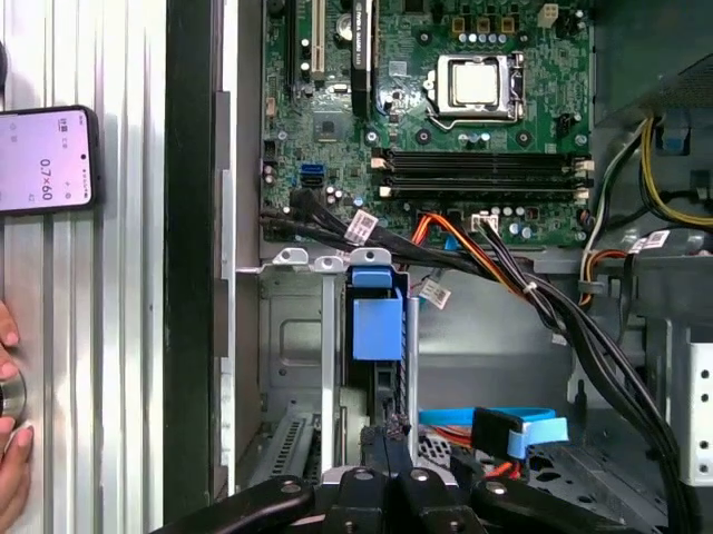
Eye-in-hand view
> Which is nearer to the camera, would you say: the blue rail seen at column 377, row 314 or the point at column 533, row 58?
blue rail seen at column 377, row 314
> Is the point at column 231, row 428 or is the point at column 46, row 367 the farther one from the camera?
point at column 46, row 367
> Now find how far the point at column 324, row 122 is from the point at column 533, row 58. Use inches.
6.4
